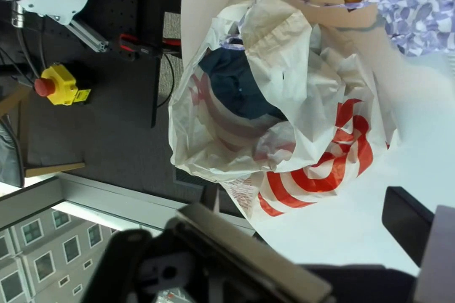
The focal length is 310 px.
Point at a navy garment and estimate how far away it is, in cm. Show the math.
Location: (224, 65)
Endpoints: (215, 50), (257, 117)
Size in the image = sqrt((257 - 215)^2 + (117 - 50)^2) = 79 px
Real size: about 13.1 cm
Distance = focal length * real size / size in the image = 310 * 13.1 / 79 = 51.4 cm
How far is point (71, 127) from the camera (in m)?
1.921
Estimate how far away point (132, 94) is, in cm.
68.3
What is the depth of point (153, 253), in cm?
9.9
